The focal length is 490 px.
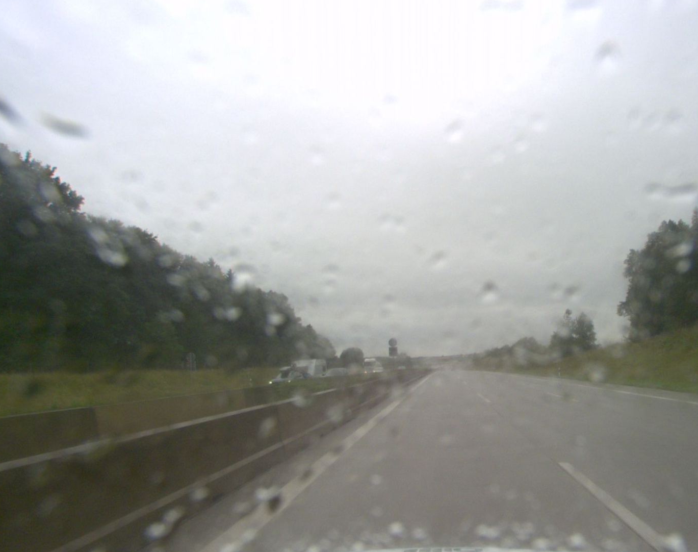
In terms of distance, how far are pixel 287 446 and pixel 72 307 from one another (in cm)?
5630

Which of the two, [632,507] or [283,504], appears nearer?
[632,507]

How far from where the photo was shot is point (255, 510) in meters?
5.16

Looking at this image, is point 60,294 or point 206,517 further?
point 60,294

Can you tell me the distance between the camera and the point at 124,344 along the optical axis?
75958 millimetres

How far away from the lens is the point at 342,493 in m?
5.71

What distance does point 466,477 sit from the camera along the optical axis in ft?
20.1

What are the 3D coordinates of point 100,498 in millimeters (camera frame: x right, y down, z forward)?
(-1891, 1717, 4006)

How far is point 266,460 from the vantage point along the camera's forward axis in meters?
7.13

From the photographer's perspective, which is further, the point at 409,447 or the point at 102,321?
the point at 102,321

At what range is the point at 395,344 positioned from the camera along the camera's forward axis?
1705 inches

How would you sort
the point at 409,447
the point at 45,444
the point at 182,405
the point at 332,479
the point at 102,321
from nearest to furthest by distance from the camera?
the point at 332,479 → the point at 45,444 → the point at 409,447 → the point at 182,405 → the point at 102,321

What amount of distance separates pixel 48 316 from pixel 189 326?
1068 inches

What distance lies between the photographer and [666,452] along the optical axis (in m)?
7.02

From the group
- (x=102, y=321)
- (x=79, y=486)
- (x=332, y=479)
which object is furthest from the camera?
(x=102, y=321)

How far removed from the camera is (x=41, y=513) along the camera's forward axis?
3515mm

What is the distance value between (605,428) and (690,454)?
3418 millimetres

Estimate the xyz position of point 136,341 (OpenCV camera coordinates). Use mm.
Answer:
(-28420, 9435, 73957)

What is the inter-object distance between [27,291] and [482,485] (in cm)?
6077

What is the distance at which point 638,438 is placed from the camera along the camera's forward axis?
27.8 ft

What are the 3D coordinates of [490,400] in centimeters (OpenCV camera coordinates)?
(579, 494, 1895)

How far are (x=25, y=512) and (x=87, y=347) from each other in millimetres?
62468

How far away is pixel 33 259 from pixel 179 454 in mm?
62328
